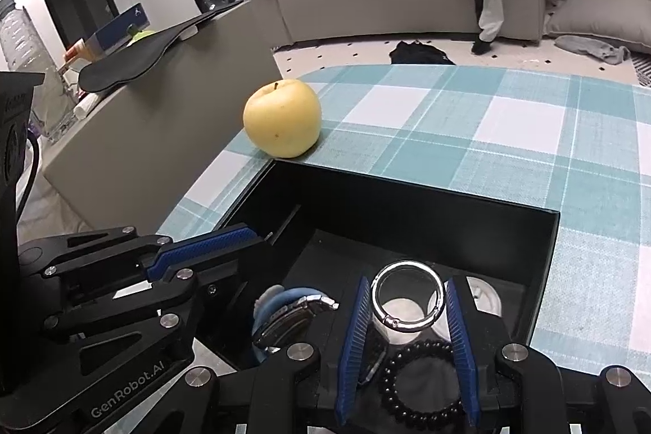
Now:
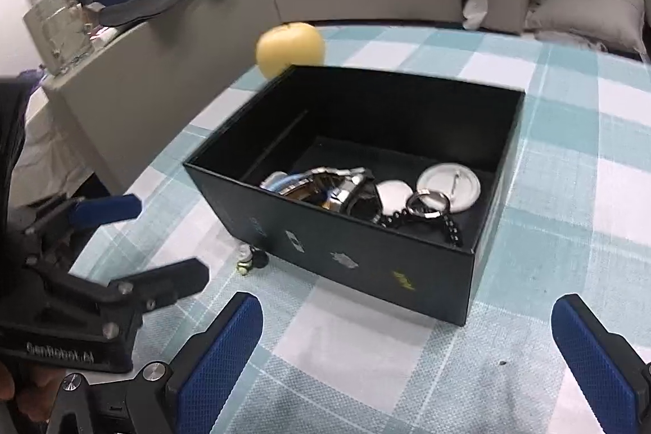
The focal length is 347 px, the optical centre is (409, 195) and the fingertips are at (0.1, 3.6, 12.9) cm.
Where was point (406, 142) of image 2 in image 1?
[418, 244]
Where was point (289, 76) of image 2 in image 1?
[274, 172]
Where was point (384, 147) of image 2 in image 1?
[392, 249]
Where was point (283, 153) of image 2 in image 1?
[278, 257]
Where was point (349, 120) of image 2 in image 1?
[348, 220]
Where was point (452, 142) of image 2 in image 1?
[472, 248]
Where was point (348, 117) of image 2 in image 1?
[345, 218]
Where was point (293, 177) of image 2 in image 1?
[289, 293]
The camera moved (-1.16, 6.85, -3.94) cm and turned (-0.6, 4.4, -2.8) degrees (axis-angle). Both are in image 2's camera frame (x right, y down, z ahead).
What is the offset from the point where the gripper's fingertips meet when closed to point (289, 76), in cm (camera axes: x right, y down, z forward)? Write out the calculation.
In image 1: (274, 172)
Lens distortion: too large to triangulate
Depth by eye ≈ 23.6 cm
Right of the camera ≈ -8.9 cm
Down from the camera ≈ -8.8 cm
Offset = (right, down, depth) - fingertips = (-8.9, -8.8, 23.6) - (0.1, 3.6, 12.9) = (-9.0, -12.4, 10.7) cm
Between the fingers? no
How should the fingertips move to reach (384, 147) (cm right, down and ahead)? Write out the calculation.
In image 1: (392, 249)
Lens distortion: small
Without the rotation = (392, 249) rotated by (0.6, -4.4, 2.8) degrees = (363, 244)
Disparity in y = 244 - 147 = 97 px
Pixels from centre = 244 - 195 = 49 px
Depth = (focal length * move down - pixels from centre * move ahead) / disparity = (347 * 6.85 - 49 * (-3.94)) / 97 = (2376.95 - (-193.06)) / 97 = 2570.01 / 97 = 26.5 cm
Right of the camera = (x - centre x) * depth / focal length = (384 - 409) * 26.5 / 347 = -1.9 cm
Down from the camera = (y - centre y) * depth / focal length = (147 - 195) * 26.5 / 347 = -3.7 cm
Offset = (right, down, depth) - fingertips = (-1.9, -3.7, 26.5) - (0.1, 3.6, 12.9) = (-2.0, -7.3, 13.6) cm
Between the fingers? no
